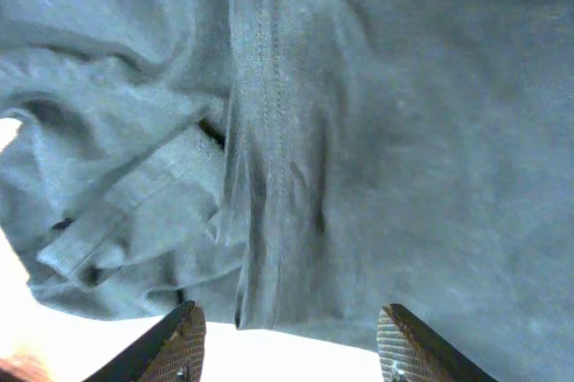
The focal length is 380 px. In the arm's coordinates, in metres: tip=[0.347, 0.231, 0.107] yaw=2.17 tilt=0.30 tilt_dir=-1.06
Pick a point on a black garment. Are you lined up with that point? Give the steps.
Black garment: at (431, 109)
Where the gripper would land: (354, 173)
Error right in the image ≈ 0.032 m
Error up in the image ≈ 0.033 m
Image right, in the arm's axes = (cos(yaw), sin(yaw)) = (cos(2.17), sin(2.17)) = (-0.564, 0.826)
Image up, in the arm's axes = (-sin(yaw), cos(yaw)) = (-0.826, -0.564)
Move = error right · image right + error up · image up = 0.032 · (-0.564, 0.826) + 0.033 · (-0.826, -0.564) = (-0.045, 0.008) m
New position = tip + move = (0.347, 0.231) + (-0.045, 0.008) = (0.302, 0.239) m
Length of the move = √((-0.045)² + 0.008²) = 0.046 m
Lined up (within 0.02 m)? 0.046 ≥ 0.02, so no
